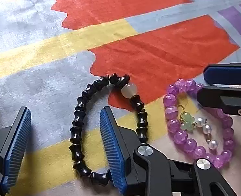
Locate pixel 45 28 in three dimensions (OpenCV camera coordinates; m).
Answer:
(-0.065, -0.061, 0.161)

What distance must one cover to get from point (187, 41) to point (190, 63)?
3.0cm

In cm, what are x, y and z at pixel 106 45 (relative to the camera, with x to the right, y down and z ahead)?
(-1.1, -4.4, 16.6)

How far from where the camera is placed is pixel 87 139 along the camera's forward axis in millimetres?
124

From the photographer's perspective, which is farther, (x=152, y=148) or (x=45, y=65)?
(x=45, y=65)

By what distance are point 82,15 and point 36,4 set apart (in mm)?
51

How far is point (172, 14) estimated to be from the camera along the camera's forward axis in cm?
21.1

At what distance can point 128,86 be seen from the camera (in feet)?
0.462

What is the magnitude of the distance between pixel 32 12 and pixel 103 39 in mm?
76

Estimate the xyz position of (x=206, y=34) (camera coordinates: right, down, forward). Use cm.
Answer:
(10.3, -6.7, 20.9)

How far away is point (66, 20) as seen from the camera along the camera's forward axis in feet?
0.560

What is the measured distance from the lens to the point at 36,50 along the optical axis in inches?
5.80

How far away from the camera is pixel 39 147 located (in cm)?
11.3

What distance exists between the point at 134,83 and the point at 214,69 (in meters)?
0.073

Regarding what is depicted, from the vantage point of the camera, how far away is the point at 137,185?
0.242 ft

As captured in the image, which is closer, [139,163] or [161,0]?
[139,163]

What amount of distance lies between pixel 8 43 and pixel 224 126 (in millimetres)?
194

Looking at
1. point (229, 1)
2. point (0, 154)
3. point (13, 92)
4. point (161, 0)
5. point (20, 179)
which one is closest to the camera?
point (0, 154)

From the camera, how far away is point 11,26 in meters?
0.153

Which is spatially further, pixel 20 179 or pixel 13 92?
pixel 13 92

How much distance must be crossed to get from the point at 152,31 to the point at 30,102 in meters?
0.130

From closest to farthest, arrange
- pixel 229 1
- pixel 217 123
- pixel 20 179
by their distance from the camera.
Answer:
1. pixel 20 179
2. pixel 217 123
3. pixel 229 1

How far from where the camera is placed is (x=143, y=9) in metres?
0.204
